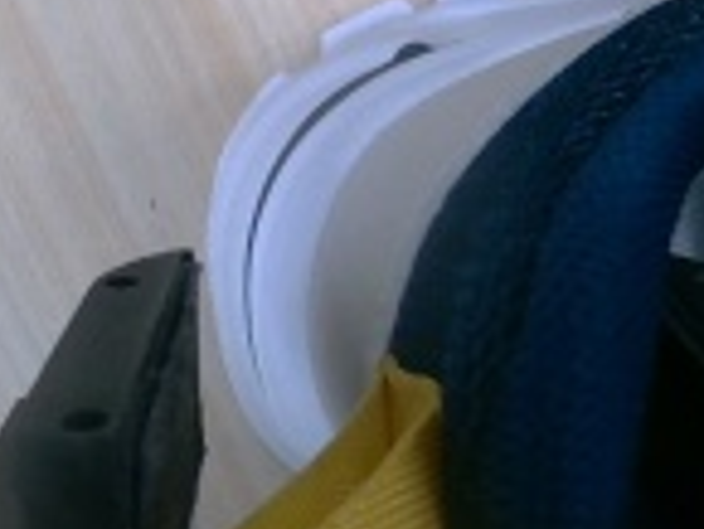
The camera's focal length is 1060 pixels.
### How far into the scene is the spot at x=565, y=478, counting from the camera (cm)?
The depth is 7.6 cm.

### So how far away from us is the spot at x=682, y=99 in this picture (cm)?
The depth is 8.6 cm.

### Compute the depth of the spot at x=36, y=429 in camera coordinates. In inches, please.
Roughly 2.9 in.

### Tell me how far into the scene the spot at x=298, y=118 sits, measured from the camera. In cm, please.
Its depth is about 16.2 cm.

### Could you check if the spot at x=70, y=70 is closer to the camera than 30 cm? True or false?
true

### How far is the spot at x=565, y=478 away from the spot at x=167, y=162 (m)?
Straight line: 0.105 m.

